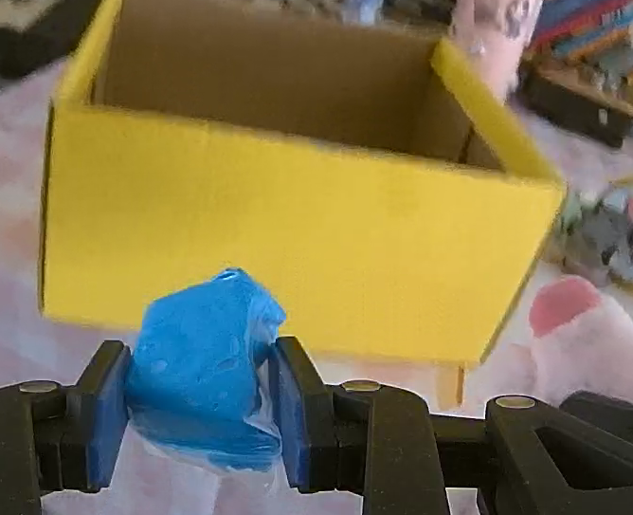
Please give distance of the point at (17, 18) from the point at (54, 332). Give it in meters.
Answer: Roughly 0.407 m.
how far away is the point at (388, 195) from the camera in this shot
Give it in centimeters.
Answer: About 31.3 cm.
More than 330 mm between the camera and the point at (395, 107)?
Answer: yes
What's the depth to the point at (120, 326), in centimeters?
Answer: It's 34.5 cm away.
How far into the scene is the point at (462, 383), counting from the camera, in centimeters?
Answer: 38.2 cm, roughly.
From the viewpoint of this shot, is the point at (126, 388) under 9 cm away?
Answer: no
